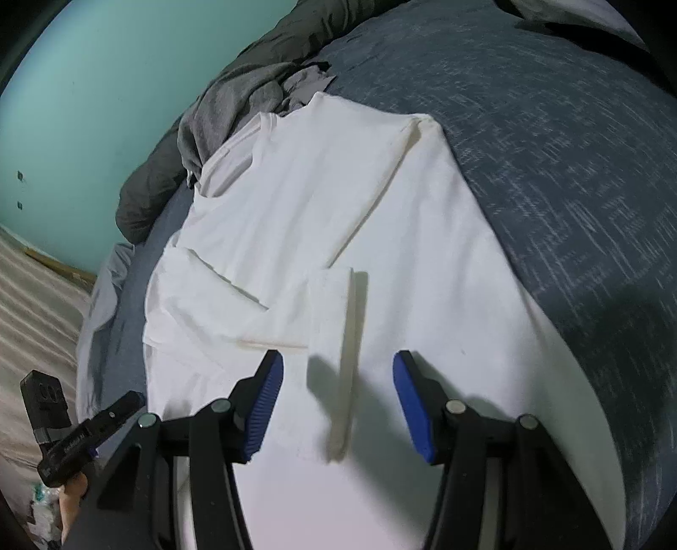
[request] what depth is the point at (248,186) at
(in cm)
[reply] about 31cm
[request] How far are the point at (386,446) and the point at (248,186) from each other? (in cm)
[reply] about 32cm
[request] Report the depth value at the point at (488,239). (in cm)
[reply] about 10cm
